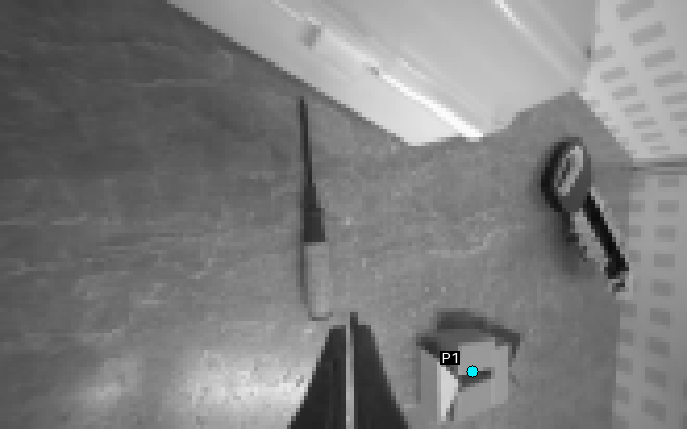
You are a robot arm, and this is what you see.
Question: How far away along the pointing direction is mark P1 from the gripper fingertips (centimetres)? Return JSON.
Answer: {"value_cm": 8.6}

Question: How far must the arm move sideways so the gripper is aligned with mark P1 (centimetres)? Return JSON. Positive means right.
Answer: {"right_cm": 12.8}

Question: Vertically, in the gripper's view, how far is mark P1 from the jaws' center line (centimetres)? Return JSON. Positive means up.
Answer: {"up_cm": -16.1}

